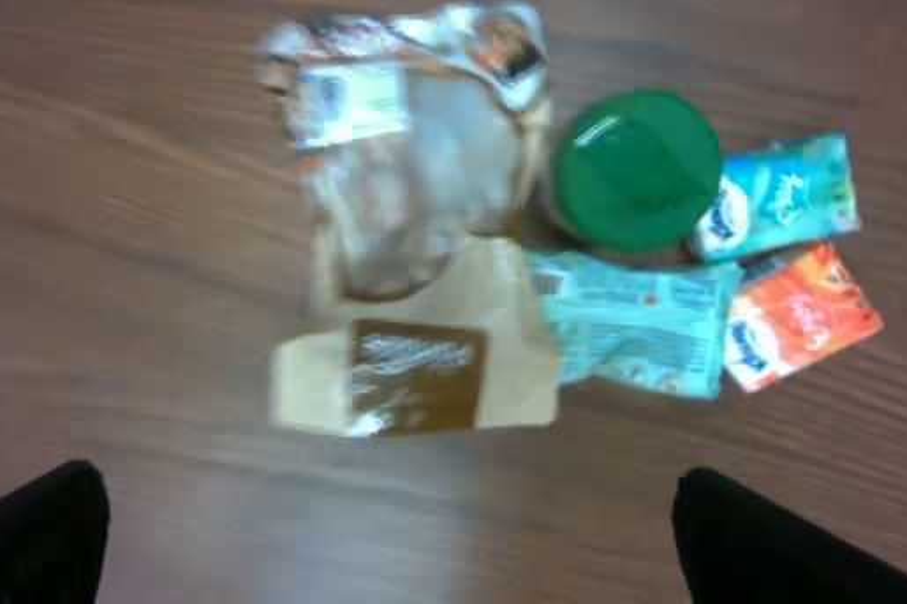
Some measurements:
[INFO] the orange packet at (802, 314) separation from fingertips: 27.6 cm.
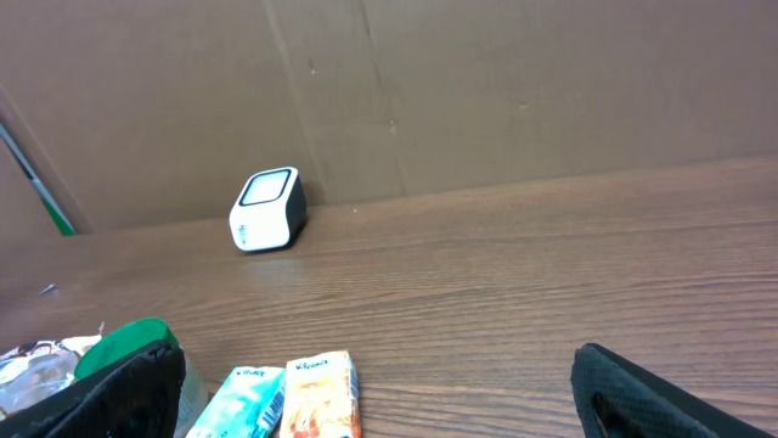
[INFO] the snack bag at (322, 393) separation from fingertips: 22.0 cm.
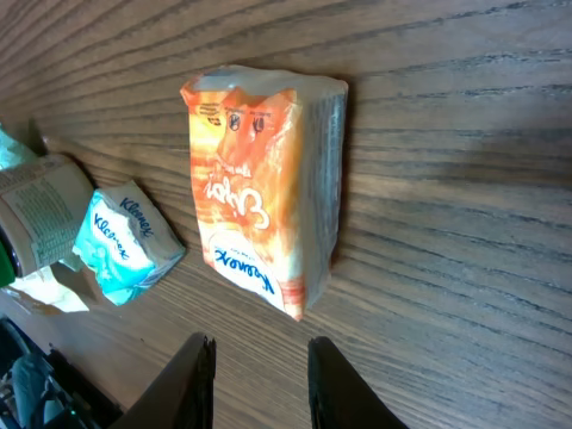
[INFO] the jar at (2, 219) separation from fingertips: 19.3 cm.
